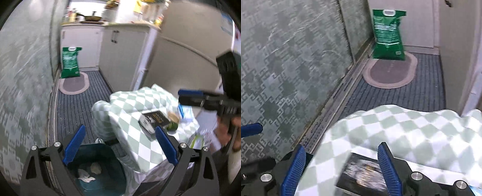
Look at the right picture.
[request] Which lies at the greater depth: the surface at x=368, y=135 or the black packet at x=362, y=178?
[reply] The surface at x=368, y=135.
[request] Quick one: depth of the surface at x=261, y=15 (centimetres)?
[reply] About 38.5 centimetres.
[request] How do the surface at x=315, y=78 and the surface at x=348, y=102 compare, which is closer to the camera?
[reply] The surface at x=315, y=78.
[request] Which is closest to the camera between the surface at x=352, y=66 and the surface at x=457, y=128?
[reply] The surface at x=457, y=128.
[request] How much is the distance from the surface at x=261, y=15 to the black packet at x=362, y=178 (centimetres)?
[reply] About 52.7 centimetres.
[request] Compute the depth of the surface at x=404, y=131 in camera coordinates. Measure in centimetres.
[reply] About 24.4 centimetres.
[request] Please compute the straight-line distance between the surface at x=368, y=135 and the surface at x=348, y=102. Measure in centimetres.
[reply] About 74.8 centimetres.
